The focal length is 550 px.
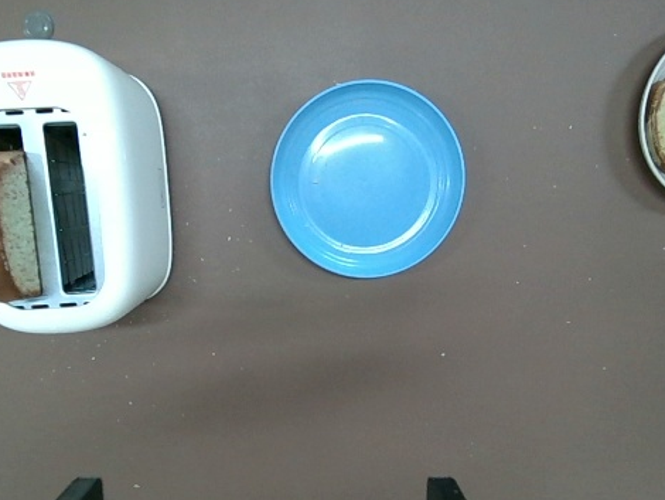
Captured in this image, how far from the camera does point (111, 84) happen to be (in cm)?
41.1

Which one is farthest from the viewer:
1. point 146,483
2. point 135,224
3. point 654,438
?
point 654,438

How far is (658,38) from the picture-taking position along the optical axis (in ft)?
1.985

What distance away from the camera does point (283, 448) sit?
61.2cm

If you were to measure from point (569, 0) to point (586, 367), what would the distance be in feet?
1.308

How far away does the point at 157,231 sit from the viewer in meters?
0.502

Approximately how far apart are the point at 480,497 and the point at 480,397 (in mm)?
127

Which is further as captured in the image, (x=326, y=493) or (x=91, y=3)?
(x=326, y=493)

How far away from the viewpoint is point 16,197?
14.92 inches

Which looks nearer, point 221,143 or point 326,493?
point 221,143

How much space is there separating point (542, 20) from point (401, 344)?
371 millimetres

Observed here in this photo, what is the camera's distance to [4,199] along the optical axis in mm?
360

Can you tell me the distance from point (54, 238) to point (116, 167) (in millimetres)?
73

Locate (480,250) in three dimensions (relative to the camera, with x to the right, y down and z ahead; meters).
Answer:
(0.161, 0.001, 0.612)

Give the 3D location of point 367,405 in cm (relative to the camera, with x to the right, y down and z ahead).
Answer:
(3.9, 17.7, 61.8)

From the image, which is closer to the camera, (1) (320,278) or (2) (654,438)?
(1) (320,278)

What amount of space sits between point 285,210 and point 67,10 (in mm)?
291

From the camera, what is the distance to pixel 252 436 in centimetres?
60.7

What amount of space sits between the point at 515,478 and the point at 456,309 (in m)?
0.222

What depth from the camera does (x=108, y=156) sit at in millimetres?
406

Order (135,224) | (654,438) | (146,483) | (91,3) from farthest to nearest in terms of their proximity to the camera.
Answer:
(654,438)
(146,483)
(91,3)
(135,224)

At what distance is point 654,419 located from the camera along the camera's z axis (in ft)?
2.157

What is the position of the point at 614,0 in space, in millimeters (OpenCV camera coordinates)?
(291, -257, 596)
